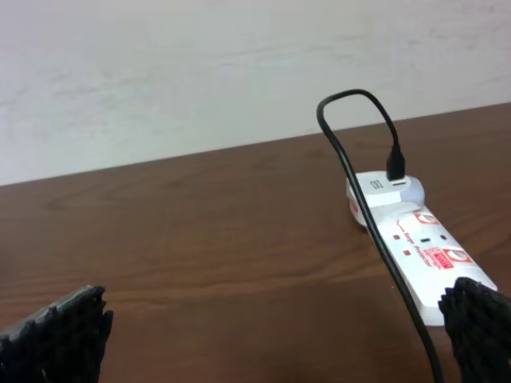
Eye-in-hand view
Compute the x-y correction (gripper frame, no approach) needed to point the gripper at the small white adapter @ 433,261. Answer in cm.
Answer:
The gripper should go 14.0cm to the right and 10.4cm down.
